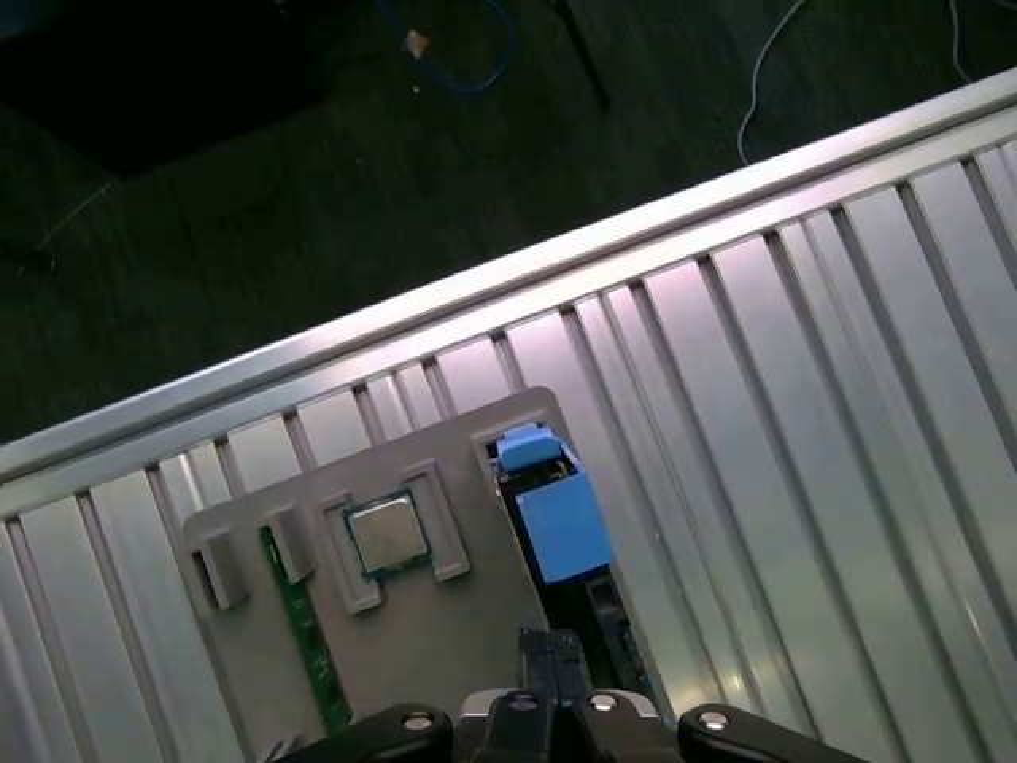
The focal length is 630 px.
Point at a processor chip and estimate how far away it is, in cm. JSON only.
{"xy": [383, 536], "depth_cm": 31.1}
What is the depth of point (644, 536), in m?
0.332
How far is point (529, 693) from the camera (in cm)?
11.4
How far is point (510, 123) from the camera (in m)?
1.185
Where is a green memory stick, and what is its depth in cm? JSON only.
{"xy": [304, 625], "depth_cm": 30.3}
